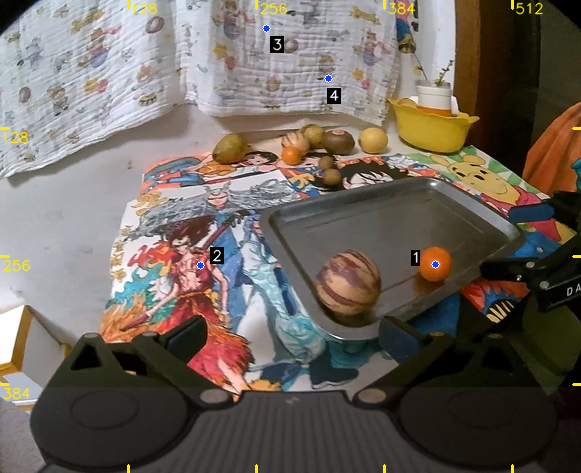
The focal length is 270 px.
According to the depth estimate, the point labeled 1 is 0.22 m from the camera.
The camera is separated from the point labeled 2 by 0.27 m.
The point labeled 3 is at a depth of 0.38 m.
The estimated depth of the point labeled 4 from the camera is 0.48 m.
